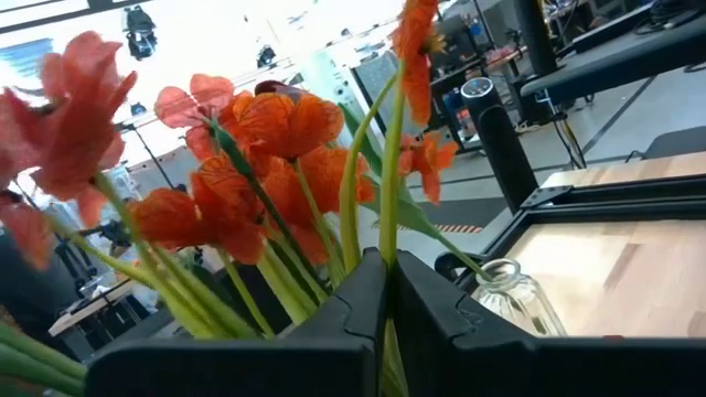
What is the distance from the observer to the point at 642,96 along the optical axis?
3.16 m

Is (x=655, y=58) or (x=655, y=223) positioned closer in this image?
(x=655, y=223)

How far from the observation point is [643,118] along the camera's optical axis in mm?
2726

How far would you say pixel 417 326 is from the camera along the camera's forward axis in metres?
0.07

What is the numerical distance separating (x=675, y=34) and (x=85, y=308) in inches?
112.00

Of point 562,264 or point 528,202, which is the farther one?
point 528,202

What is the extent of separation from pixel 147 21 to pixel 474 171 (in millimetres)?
3608

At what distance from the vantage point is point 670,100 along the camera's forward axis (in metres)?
2.77

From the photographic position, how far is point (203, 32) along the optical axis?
12.876 ft

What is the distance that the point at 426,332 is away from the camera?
0.07 metres

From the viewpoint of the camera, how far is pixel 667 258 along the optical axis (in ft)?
1.18

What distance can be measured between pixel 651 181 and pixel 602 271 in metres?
0.17

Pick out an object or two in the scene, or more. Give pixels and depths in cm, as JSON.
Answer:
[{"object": "green stem", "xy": [388, 258], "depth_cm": 9.8}]

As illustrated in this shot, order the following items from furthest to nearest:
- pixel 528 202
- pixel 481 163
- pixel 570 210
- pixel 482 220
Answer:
1. pixel 481 163
2. pixel 482 220
3. pixel 528 202
4. pixel 570 210

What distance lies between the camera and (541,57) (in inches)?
31.22

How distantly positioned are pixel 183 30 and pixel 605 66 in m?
4.20

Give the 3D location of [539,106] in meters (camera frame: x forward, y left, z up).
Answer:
(0.828, -0.429, 0.223)

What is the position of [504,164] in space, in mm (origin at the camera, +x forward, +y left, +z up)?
(1360, -567, 141)
